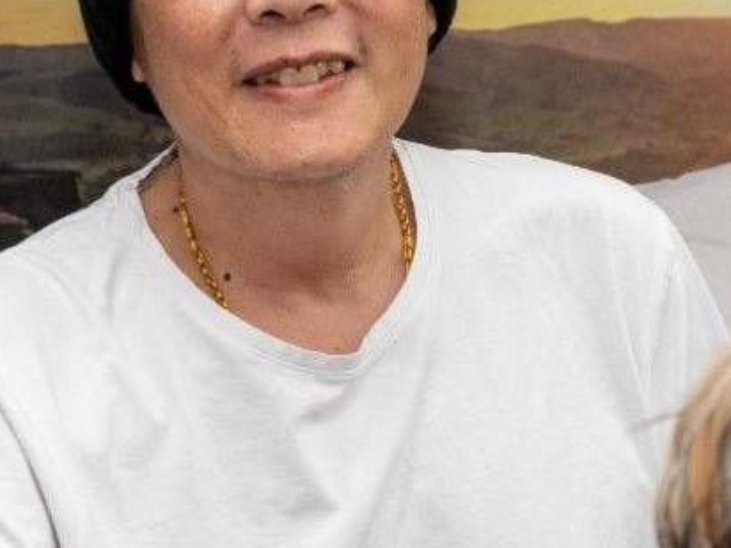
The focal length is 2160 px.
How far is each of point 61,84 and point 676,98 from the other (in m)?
0.93

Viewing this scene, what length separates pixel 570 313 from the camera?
1960 millimetres

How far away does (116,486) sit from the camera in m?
1.84

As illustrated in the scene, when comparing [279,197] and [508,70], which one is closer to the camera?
[279,197]

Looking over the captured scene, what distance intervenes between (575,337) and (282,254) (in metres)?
0.27

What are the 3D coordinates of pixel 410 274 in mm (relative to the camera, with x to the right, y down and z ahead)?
(41, 0, 1961)

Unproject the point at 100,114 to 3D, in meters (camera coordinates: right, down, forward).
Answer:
(-0.40, -0.24, 3.28)

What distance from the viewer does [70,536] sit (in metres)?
1.79

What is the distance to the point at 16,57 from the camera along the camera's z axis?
327 centimetres

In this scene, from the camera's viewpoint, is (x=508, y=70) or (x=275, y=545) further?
(x=508, y=70)

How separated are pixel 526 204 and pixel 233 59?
330 millimetres

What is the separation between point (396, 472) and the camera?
1871 millimetres

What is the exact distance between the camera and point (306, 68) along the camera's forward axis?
6.10 feet

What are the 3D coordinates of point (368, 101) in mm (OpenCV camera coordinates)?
(2, -149, 1878)

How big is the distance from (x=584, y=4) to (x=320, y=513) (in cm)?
153

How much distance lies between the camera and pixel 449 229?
200 cm

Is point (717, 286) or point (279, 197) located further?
point (717, 286)

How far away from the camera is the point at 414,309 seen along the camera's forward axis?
6.31ft

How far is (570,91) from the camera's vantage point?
3222mm

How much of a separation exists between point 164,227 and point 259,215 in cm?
13

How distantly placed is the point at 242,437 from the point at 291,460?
0.05m
